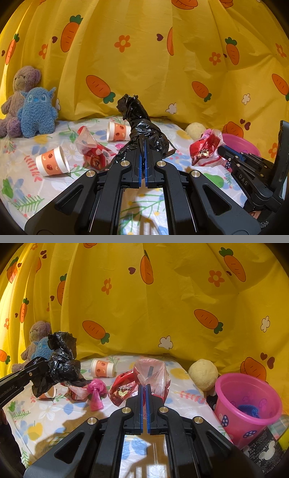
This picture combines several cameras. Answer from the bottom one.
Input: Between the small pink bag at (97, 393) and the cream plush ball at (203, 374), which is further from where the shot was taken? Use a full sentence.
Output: Of the cream plush ball at (203, 374) and the small pink bag at (97, 393), the one farther from the camera is the cream plush ball.
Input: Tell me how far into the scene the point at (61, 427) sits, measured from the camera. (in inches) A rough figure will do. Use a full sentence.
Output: The point at (61, 427) sits 7 inches from the camera.
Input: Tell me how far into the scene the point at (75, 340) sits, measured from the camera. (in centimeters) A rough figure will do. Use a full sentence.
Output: The estimated depth of the point at (75, 340) from the camera is 19 centimeters.
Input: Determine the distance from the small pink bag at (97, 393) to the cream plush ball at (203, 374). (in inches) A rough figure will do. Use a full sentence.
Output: Taking depth into account, the small pink bag at (97, 393) and the cream plush ball at (203, 374) are 15 inches apart.
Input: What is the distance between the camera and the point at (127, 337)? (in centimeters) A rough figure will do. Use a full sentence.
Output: From the viewpoint of this photo, the point at (127, 337) is 48 centimeters away.
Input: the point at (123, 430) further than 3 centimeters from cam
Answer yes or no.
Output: Yes
